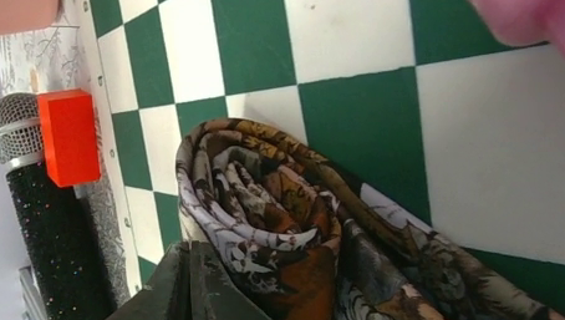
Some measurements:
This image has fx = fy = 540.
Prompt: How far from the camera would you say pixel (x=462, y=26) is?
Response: ~106 millimetres

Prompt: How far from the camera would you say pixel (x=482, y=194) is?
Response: ~109 millimetres

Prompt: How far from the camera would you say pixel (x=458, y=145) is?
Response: ~110 millimetres

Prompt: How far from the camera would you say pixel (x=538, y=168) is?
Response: ~99 millimetres

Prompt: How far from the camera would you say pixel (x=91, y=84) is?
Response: ~280 millimetres

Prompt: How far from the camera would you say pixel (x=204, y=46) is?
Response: ~178 millimetres

